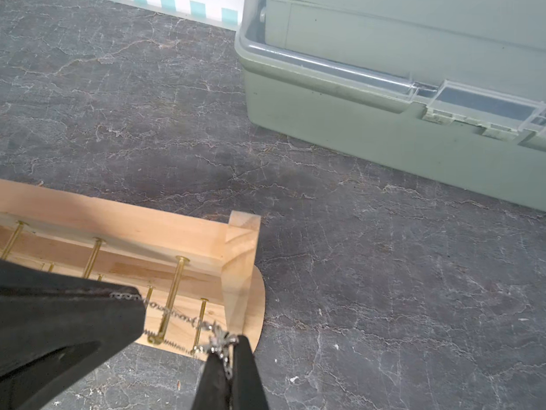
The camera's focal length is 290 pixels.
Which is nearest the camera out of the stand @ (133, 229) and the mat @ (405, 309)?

the stand

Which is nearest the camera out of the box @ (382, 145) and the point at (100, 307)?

the point at (100, 307)

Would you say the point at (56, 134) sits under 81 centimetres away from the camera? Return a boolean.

true

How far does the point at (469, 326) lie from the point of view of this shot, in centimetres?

roughly 30.5 centimetres

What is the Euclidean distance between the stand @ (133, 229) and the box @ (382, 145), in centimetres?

roughly 28.2 centimetres

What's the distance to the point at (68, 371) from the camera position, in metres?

roughly 0.085 metres

